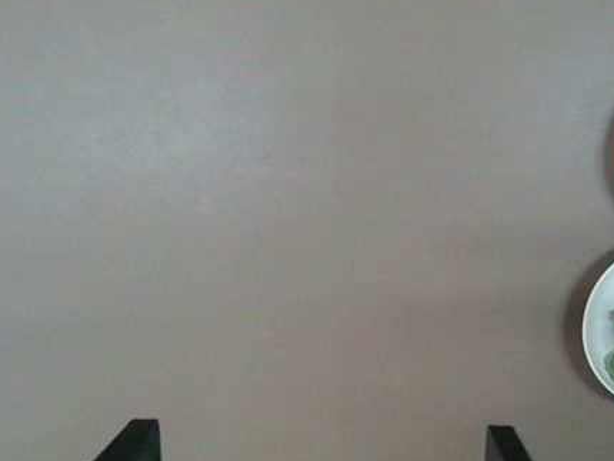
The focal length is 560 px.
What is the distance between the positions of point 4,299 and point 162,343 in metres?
0.188

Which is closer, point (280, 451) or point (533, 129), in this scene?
point (533, 129)

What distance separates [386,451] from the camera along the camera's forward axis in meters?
0.647

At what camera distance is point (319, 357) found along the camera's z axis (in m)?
0.642

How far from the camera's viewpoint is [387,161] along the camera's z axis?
0.610 m

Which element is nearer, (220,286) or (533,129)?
(533,129)

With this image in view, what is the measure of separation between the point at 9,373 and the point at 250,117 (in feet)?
1.363

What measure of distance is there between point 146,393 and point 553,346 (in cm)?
48.0

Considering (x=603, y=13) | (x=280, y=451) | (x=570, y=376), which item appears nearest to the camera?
(x=603, y=13)

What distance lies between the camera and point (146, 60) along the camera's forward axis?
2.047ft

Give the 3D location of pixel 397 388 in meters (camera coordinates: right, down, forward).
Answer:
(0.107, 0.186, 0.637)

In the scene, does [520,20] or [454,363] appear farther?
[454,363]

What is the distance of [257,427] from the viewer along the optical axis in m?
0.658

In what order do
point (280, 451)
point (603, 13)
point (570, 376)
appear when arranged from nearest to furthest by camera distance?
1. point (603, 13)
2. point (570, 376)
3. point (280, 451)

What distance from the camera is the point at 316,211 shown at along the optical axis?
62.4 cm

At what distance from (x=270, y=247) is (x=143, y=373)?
21.4cm

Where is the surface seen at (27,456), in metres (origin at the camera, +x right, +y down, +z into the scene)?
(-0.335, 0.272, 0.690)

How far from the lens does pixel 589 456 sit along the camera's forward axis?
0.623 metres

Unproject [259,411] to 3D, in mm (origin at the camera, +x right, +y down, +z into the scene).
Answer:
(-55, 215, 656)

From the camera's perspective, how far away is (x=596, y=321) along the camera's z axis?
593 millimetres

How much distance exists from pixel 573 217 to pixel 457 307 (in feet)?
0.541

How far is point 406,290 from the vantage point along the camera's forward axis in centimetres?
62.4

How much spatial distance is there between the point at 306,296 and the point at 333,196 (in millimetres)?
118
